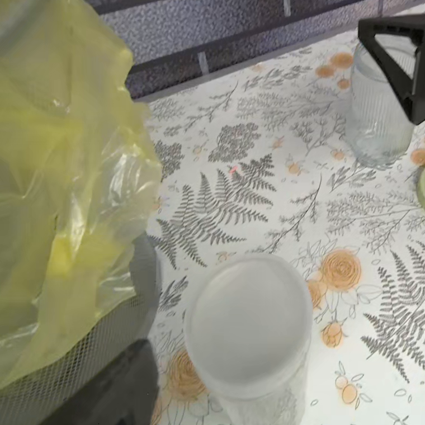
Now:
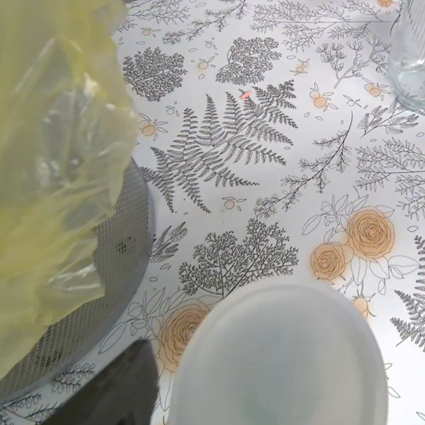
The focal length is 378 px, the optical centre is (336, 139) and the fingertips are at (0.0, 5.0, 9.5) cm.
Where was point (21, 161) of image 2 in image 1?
[101, 192]
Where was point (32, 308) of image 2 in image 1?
[93, 298]
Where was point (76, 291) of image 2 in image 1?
[118, 291]
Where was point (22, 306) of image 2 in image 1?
[89, 291]
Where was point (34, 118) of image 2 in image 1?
[107, 169]
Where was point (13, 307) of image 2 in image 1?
[85, 292]
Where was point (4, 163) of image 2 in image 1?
[93, 192]
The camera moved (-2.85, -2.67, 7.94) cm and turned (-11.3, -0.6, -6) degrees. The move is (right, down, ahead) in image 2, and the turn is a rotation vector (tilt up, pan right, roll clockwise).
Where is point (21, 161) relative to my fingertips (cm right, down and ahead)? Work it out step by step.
In image 1: (101, 192)
Lens distortion: small
Corrected for the turn = (101, 192) rotated by (11.3, 0.6, 6) degrees = (107, 93)
Shift in x = 107 - 21 = 86 px
Pixels from centre = 107 - 336 = -229 px
Depth = (focal length · move right - pixels from centre · move ahead) / shift = (378 · (-2.85) - (-229) · 7.94) / 86 = (-1077.3 - (-1818.26)) / 86 = 740.96 / 86 = 8.6 cm
Right of the camera = (x - centre x) · depth / focal length = (21 - 336) · 8.6 / 378 = -7.2 cm
Down from the camera = (y - centre y) · depth / focal length = (161 - 139) · 8.6 / 378 = 0.5 cm
Offset = (right, down, depth) - fingertips = (-7.2, 0.5, 8.6) - (0.0, 5.0, 9.5) = (-7.2, -4.5, -0.9) cm
Would the fingertips close on that exact spot? no
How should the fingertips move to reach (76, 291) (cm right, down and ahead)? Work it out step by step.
In image 1: (118, 291)
Lens distortion: small
Corrected for the turn = (118, 291) rotated by (11.3, 0.6, 6) degrees = (124, 188)
Shift in y = 188 - 291 = -103 px
Pixels from centre = 188 - 139 = 49 px
Depth = (focal length · move down - pixels from centre · move ahead) / shift = (378 · (-2.67) - 49 · 7.94) / (-103) = (-1009.26 - 389.06) / (-103) = -1398.32 / (-103) = 13.6 cm
Right of the camera ≈ -9.4 cm
Down from the camera ≈ 5.1 cm
Offset = (right, down, depth) - fingertips = (-9.4, 5.1, 13.6) - (0.0, 5.0, 9.5) = (-9.4, 0.1, 4.1) cm
Would the fingertips close on that exact spot? no
